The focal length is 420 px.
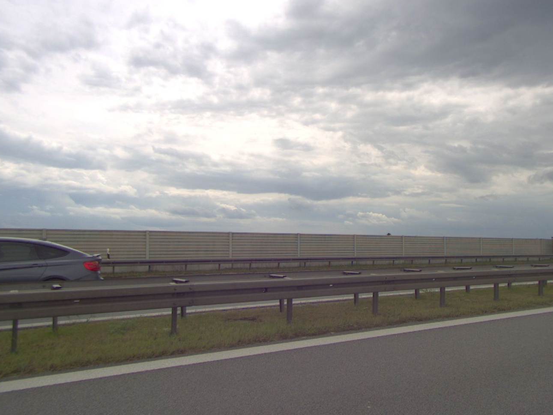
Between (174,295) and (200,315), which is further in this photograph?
(200,315)

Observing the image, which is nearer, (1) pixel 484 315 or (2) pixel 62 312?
(2) pixel 62 312

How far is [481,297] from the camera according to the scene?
10033 mm

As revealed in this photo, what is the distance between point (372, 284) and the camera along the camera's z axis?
762cm

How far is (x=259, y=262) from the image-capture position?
86.2ft

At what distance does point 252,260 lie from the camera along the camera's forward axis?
80.5 ft

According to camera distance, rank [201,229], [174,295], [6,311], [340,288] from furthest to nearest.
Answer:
[201,229], [340,288], [174,295], [6,311]

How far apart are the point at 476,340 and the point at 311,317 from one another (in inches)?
103

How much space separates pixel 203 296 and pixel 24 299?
2.20 meters

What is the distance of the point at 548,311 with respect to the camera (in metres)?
8.53

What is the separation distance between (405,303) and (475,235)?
33260 millimetres

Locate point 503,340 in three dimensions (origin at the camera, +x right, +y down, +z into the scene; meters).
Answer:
(3.25, 1.83, 6.10)

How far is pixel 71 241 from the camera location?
20490 millimetres

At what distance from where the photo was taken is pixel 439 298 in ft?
30.2

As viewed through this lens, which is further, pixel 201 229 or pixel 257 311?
pixel 201 229

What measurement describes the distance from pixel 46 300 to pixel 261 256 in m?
20.2

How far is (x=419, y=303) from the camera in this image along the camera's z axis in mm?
9049

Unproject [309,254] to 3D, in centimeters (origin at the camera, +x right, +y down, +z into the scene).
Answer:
(216, 304, 2842)

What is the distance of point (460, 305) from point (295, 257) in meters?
17.6

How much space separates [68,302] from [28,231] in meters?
17.2

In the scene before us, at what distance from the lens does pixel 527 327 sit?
6.98 metres

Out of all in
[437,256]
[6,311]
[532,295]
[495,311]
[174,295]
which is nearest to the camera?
[6,311]

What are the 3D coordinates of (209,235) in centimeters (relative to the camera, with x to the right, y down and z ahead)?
(-397, 157, 2459)
